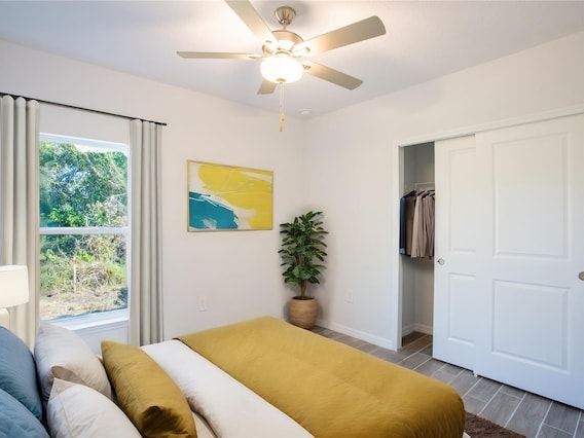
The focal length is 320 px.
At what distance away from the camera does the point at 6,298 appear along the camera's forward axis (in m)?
1.91

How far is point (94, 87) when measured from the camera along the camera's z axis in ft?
9.14

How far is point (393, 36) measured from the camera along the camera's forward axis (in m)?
2.30

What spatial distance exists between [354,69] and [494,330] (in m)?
2.55

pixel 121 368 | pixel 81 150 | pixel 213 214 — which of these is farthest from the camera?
pixel 213 214

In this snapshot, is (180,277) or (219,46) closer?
(219,46)

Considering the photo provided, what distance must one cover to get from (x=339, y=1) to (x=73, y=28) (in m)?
1.86

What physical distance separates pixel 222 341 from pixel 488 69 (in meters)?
3.00

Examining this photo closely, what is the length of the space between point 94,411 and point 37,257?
203 centimetres

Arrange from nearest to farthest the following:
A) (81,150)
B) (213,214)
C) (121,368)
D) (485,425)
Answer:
(121,368)
(485,425)
(81,150)
(213,214)

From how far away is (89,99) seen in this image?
9.09ft

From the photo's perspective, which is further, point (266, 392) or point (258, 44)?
point (258, 44)

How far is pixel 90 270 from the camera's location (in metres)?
2.91

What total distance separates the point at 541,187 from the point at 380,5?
1807mm

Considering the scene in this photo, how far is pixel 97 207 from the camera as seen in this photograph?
2.93 meters

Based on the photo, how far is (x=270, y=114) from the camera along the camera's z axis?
3.96m

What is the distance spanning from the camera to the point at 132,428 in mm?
1023

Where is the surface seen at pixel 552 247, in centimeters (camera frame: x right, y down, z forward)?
(197, 21, 239)

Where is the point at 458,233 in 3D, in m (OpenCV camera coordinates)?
(1.55, 0.14, 2.96)

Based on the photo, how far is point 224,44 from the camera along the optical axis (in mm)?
2420

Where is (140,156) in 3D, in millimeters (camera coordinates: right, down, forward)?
(-1407, -577, 2977)

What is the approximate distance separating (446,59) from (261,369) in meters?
2.73

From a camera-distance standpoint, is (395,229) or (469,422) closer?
(469,422)
